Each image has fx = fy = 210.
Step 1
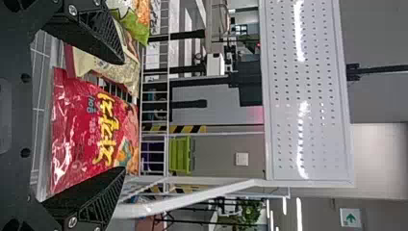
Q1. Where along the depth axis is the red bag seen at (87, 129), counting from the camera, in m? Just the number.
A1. 0.321

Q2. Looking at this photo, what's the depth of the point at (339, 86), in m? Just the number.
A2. 0.488

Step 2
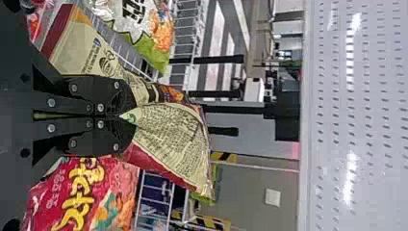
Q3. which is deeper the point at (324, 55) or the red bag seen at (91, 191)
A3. point at (324, 55)

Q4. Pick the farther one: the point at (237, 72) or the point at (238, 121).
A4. point at (237, 72)

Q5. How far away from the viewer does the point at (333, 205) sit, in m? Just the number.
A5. 0.344

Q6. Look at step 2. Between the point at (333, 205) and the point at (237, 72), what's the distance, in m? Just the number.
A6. 5.656

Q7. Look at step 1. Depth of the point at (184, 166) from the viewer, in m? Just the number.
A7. 1.930

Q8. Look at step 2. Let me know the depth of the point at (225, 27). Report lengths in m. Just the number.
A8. 4.162

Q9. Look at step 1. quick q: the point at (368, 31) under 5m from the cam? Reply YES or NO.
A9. YES.

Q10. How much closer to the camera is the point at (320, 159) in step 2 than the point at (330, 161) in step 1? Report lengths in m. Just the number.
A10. 0.099

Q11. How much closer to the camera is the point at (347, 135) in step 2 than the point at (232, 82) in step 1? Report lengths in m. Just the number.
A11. 1.104

